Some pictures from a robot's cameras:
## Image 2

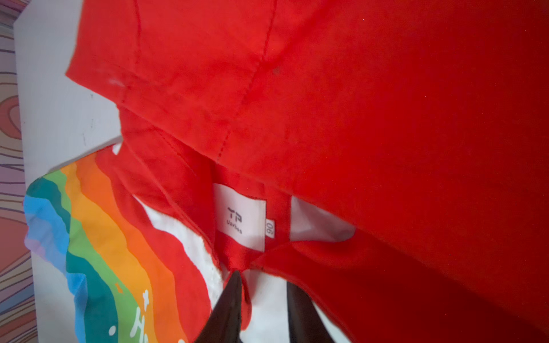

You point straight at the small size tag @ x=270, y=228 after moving 0.000m right and 0.014m up.
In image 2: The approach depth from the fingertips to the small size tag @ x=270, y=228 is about 0.020m.
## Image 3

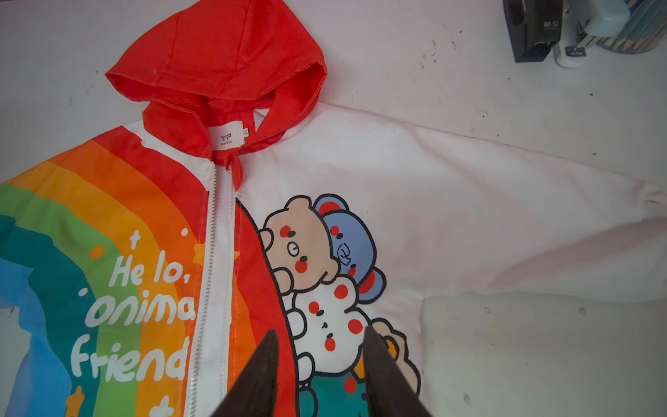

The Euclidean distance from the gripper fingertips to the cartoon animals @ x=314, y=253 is 0.143m.
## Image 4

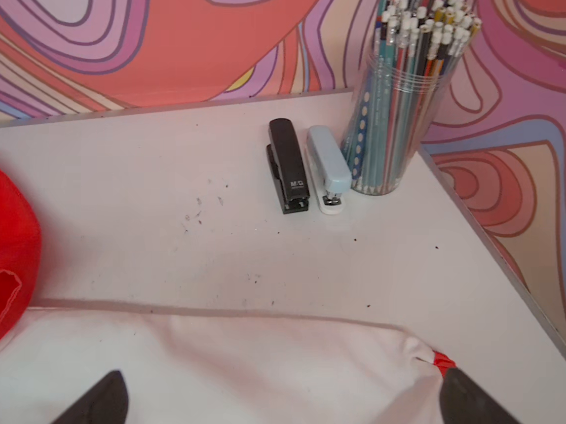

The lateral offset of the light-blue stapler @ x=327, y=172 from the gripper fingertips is 0.036m right.
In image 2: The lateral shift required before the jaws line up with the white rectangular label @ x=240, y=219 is 0.018m left.
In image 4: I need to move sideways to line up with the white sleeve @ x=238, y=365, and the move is 0.045m left.
